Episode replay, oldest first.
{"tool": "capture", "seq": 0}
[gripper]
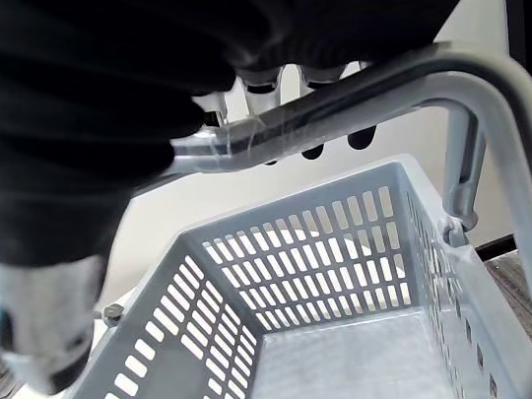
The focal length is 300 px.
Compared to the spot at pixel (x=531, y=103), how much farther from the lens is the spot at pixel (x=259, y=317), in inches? 12.9
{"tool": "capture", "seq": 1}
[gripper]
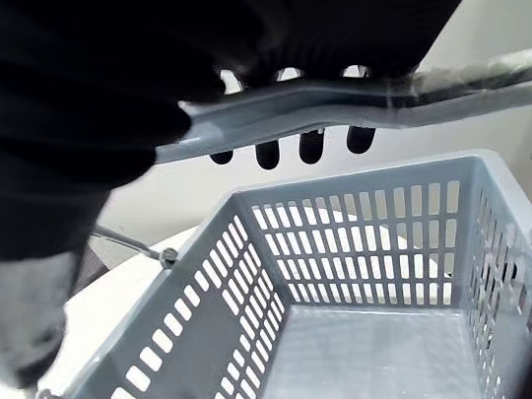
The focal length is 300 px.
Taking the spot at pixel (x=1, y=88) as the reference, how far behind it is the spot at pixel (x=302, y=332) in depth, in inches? 13.2
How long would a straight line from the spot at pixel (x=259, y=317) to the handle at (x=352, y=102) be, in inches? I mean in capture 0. 14.7
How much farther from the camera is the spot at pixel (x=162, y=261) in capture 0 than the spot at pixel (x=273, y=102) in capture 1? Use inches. 8.4
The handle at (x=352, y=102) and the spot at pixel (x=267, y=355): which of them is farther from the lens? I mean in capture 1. spot at pixel (x=267, y=355)
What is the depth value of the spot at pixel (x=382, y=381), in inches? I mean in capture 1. 12.3
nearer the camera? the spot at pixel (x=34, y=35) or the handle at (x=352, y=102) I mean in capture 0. spot at pixel (x=34, y=35)
